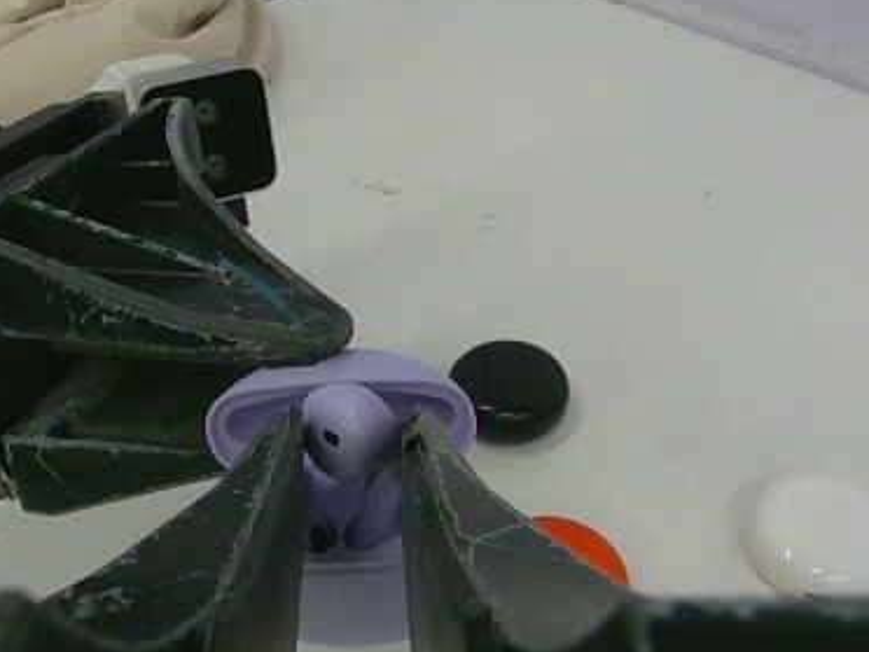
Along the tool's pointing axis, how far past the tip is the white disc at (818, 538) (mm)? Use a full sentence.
To be level with the white disc at (818, 538), the gripper must still advance 51 mm.
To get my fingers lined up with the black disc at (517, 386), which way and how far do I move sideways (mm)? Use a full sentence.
Centering the tool tip on the black disc at (517, 386) calls for a sideways translation of 63 mm to the right.
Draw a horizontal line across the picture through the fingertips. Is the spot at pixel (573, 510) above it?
No.
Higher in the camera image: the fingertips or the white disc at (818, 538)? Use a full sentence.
The fingertips are higher in the camera image.
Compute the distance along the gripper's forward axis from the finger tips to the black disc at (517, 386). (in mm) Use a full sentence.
The remaining forward travel before the fingers are even with the black disc at (517, 386) is 127 mm.
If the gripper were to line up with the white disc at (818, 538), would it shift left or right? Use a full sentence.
With the gripper as reference, the white disc at (818, 538) sits to the right.
